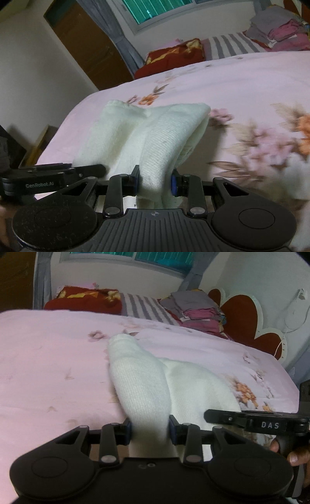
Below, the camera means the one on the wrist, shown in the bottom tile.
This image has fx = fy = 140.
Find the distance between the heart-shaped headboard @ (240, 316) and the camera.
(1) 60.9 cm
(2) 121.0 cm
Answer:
(2) 121.0 cm
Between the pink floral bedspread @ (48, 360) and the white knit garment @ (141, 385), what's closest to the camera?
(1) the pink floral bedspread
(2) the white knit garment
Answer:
(2) the white knit garment
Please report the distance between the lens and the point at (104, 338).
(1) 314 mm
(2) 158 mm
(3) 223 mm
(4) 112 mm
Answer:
(1) 314 mm
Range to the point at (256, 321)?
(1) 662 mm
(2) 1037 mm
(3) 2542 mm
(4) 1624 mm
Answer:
(2) 1037 mm
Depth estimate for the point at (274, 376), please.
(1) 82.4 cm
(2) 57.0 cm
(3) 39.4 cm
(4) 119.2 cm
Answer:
(2) 57.0 cm
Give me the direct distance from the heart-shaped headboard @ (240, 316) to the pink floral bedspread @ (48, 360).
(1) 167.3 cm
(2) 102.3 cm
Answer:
(1) 167.3 cm
